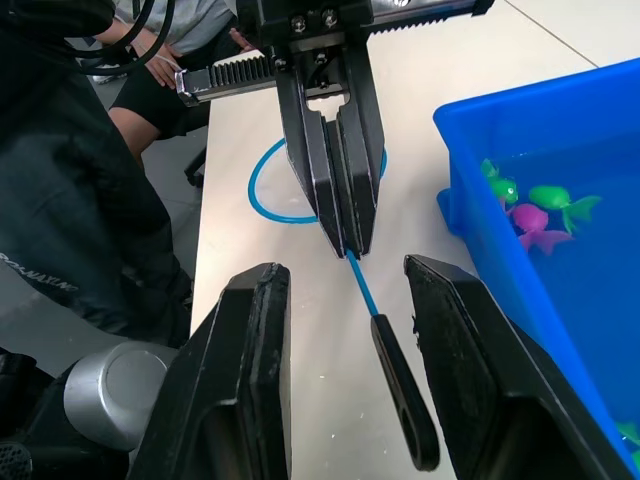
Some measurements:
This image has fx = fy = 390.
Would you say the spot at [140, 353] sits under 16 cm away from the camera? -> nope
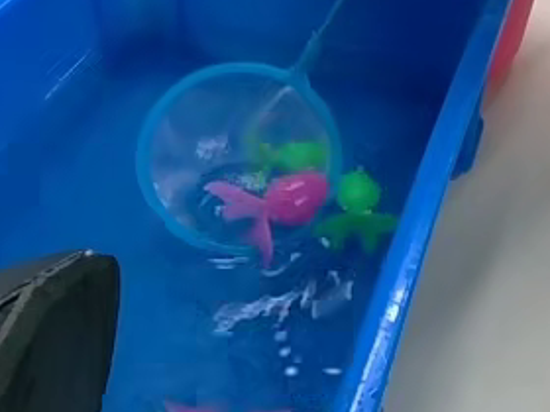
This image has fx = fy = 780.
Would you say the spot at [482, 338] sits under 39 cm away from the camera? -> yep
